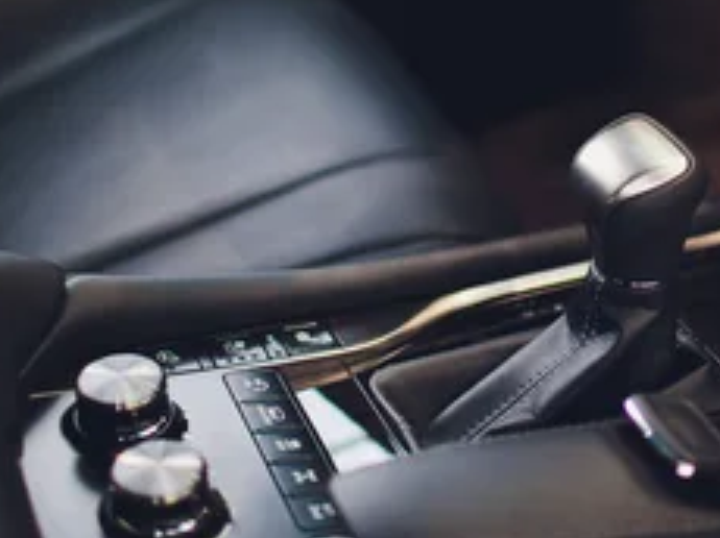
range to the button panel at column 248, row 348: 4.2 ft.
depth reading for the control dial at column 164, row 498: 3.6 ft.
Euclidean distance the button panel at column 248, row 348 to the gear shift lever at column 612, row 298: 0.5 ft.
more remote of the surface at column 439, row 223 and the surface at column 123, row 511: The surface at column 439, row 223.
estimated depth of the gear shift lever at column 612, row 298: 4.0 ft.
sensor-to-chrome trim strip at column 449, row 311 distance: 4.3 ft.
